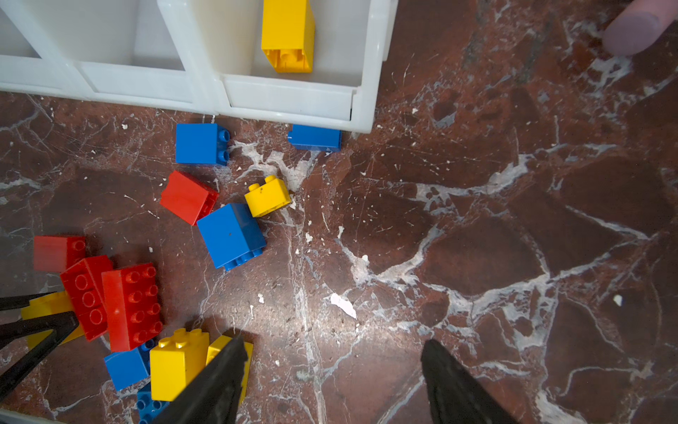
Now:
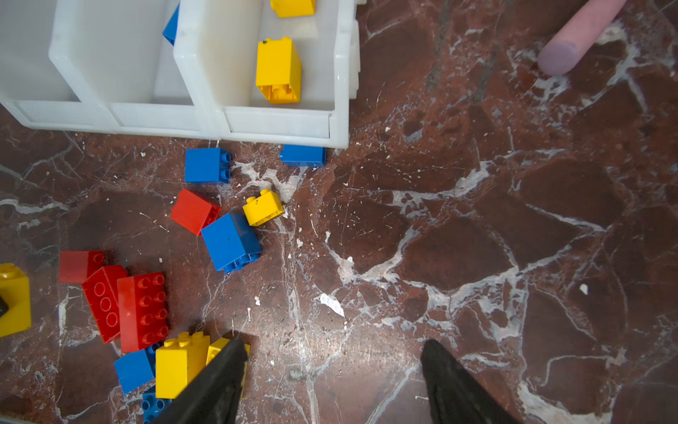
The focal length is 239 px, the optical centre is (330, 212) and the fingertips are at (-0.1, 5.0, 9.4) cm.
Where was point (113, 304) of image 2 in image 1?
[97, 299]
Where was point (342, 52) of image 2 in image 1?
[380, 11]
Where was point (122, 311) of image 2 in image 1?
[108, 308]
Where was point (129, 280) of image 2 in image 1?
[115, 274]
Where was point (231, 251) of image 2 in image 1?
[233, 248]
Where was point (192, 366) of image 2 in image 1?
[190, 368]
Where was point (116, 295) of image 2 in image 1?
[100, 290]
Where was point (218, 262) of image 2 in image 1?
[217, 258]
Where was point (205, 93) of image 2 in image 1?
[199, 56]
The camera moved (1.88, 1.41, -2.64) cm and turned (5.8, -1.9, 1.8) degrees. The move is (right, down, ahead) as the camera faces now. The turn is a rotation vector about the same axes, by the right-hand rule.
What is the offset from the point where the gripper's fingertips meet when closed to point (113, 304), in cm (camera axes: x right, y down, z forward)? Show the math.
In image 1: (97, 299)
Lens distortion: small
With the camera's turn undone = (97, 299) rotated by (-5.8, 1.9, -1.8) degrees = (105, 332)
Parallax in y = 332 − 304 = 28 px
Pixels from centre = 332 − 212 = 120 px
Depth = (focal length × move down − pixels from centre × move ahead) / parallax = (239 × 1.41 − 120 × (-2.64)) / 28 = (336.99 − (-316.8)) / 28 = 653.79 / 28 = 23.3 cm
Right of the camera ≈ -21.2 cm
Down from the camera ≈ 8.3 cm
Offset = (right, down, depth) − fingertips = (-21.2, 8.3, 23.3) − (-0.1, 5.0, 9.4) = (-21.1, 3.3, 13.9) cm
Between the fingers? no
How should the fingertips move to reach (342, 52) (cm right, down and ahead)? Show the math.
In image 1: (380, 11)
Lens distortion: small
With the camera's turn undone = (380, 11) rotated by (-5.8, 1.9, -1.8) degrees = (379, 47)
Parallax in x = 379 − 342 = 37 px
Pixels from centre = 379 − 330 = 49 px
Depth = (focal length × move right − pixels from centre × move ahead) / parallax = (239 × 1.88 − 49 × (-2.64)) / 37 = (449.32 − (-129.36)) / 37 = 578.68 / 37 = 15.6 cm
Right of the camera ≈ 0.7 cm
Down from the camera ≈ -9.8 cm
Offset = (right, down, depth) − fingertips = (0.7, -9.8, 15.6) − (-0.1, 5.0, 9.4) = (0.8, -14.8, 6.2) cm
Between the fingers? no
